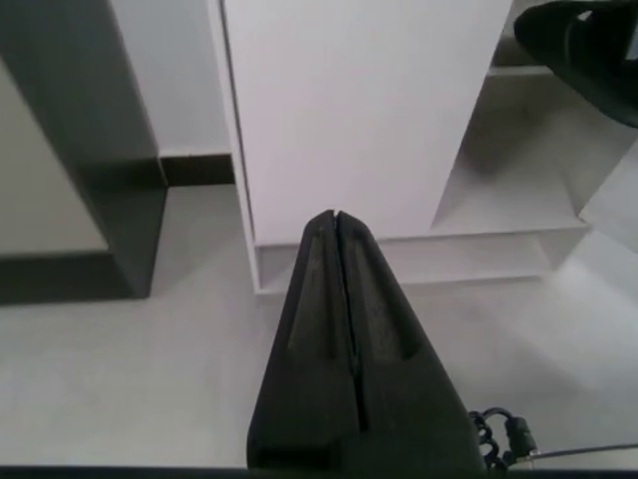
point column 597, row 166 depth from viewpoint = 0.576 m.
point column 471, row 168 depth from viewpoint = 0.653 m.
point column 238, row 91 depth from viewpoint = 0.403 m.
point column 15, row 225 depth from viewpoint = 0.501 m.
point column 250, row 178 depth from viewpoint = 0.491 m.
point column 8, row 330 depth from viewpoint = 0.621 m.
